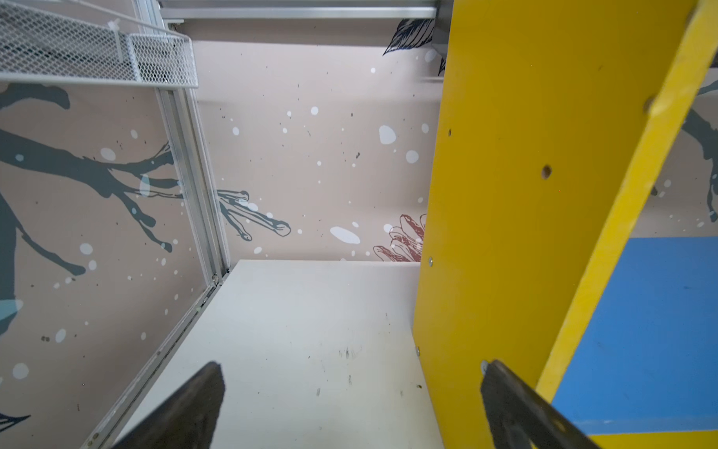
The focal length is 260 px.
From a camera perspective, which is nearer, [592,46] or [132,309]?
[592,46]

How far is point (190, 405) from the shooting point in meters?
0.075

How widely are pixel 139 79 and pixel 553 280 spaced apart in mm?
431

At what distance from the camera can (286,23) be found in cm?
40.5

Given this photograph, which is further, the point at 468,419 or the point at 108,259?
the point at 108,259

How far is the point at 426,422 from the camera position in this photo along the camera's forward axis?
0.949 ft

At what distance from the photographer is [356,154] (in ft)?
1.613

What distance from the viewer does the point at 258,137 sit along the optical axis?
0.475 m

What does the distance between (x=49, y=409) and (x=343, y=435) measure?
1.000 feet

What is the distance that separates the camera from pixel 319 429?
0.919 ft

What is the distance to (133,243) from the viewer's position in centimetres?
36.6

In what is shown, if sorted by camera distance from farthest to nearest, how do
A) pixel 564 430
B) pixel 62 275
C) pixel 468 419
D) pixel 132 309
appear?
pixel 132 309 → pixel 62 275 → pixel 468 419 → pixel 564 430

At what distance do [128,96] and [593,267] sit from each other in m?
0.513

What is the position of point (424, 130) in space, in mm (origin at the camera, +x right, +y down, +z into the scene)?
(116, -158, 478)

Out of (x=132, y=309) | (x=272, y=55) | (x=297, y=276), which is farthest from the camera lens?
(x=297, y=276)

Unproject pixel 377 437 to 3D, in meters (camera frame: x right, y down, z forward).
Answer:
(0.019, 0.205, 0.276)

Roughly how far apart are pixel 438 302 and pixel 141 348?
1.399 ft

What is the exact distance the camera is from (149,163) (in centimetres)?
39.3

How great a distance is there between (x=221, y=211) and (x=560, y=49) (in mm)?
552

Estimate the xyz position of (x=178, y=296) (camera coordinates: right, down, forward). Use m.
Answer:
(-0.322, 0.119, 0.463)

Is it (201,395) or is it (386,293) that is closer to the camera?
(201,395)

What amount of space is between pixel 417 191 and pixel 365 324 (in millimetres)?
255

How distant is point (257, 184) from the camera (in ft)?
1.668
